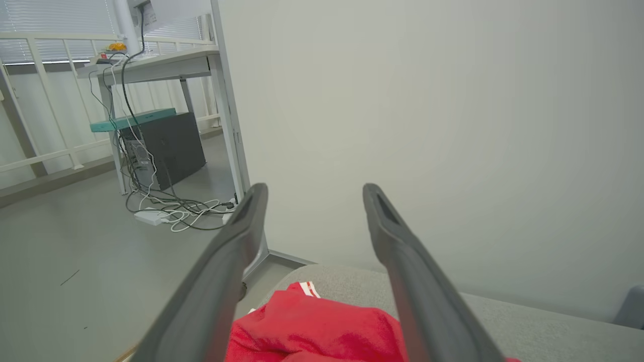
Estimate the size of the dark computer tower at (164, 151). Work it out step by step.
Physical size ≈ 44.8 cm
Opposite edges: (156, 120), (173, 184)
Size in the image = √((173 − 156)² + (184 − 120)²) = 66 px
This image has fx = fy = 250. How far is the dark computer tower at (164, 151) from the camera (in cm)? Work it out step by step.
Depth = focal length × physical size ÷ size in the image = 250 × 44.8 ÷ 66 = 169.7 cm
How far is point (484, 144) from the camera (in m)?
0.49
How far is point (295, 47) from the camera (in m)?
0.59
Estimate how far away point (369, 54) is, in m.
0.53
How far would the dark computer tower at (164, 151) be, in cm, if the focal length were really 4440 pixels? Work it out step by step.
Depth = focal length × physical size ÷ size in the image = 4440 × 44.8 ÷ 66 = 3013.8 cm
